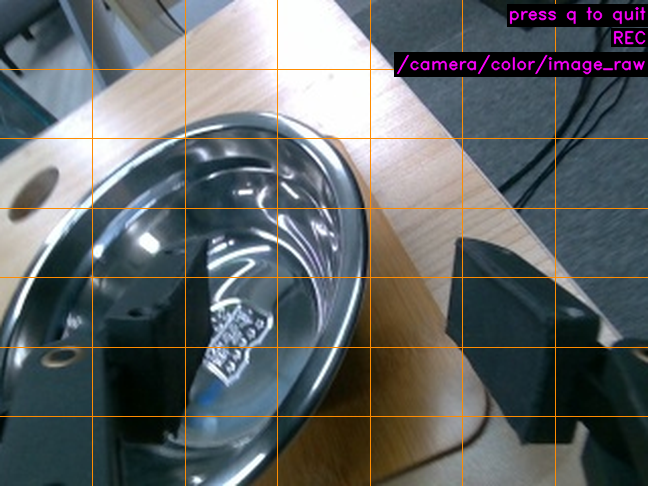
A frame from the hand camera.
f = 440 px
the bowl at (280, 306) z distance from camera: 16.1 cm
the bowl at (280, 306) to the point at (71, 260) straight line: 8.9 cm
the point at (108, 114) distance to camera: 32.0 cm
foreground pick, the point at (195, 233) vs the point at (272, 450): the point at (272, 450)
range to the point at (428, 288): 14.8 cm
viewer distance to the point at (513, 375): 7.9 cm
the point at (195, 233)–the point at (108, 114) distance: 19.8 cm
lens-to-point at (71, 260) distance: 17.3 cm
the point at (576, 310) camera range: 7.1 cm
